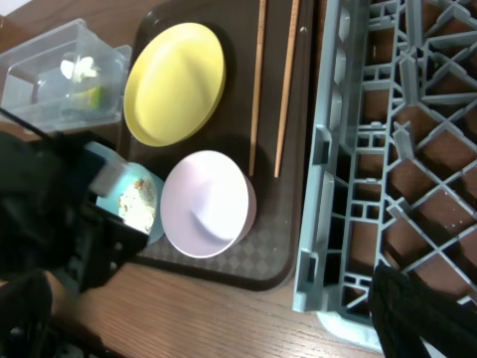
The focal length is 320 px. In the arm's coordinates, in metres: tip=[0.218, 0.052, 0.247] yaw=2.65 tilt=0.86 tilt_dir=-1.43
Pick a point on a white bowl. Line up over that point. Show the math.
White bowl: pixel (208, 200)
Going straight down, the gripper lands at: (358, 267)
Gap right in the picture ~ -0.163 m
Gap up in the picture ~ 0.075 m
Picture right, in the arm's axes = (cos(yaw), sin(yaw)) = (cos(2.65), sin(2.65)) = (-0.882, 0.472)
Picture up, in the arm's axes = (-sin(yaw), cos(yaw)) = (-0.472, -0.882)
Move = gap right * picture right + gap up * picture up = -0.163 * (-0.882, 0.472) + 0.075 * (-0.472, -0.882) = (0.108, -0.143) m
Target = tip + move = (0.218, 0.052) + (0.108, -0.143) = (0.326, -0.091) m
Length of the move = sqrt(0.108**2 + (-0.143)**2) = 0.179 m
Lined up before the move (within 0.02 m)? 0.179 >= 0.02, so no
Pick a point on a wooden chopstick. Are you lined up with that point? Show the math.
Wooden chopstick: pixel (282, 117)
Going straight down, the gripper lands at: (358, 267)
Gap right in the picture ~ -0.064 m
Gap up in the picture ~ 0.162 m
Picture right, in the arm's axes = (cos(yaw), sin(yaw)) = (cos(2.65), sin(2.65)) = (-0.882, 0.472)
Picture up, in the arm's axes = (-sin(yaw), cos(yaw)) = (-0.472, -0.882)
Move = gap right * picture right + gap up * picture up = -0.064 * (-0.882, 0.472) + 0.162 * (-0.472, -0.882) = (-0.020, -0.173) m
Target = tip + move = (0.218, 0.052) + (-0.020, -0.173) = (0.198, -0.121) m
Length of the move = sqrt((-0.020)**2 + (-0.173)**2) = 0.174 m
Lined up (within 0.02 m)? 0.174 >= 0.02, so no
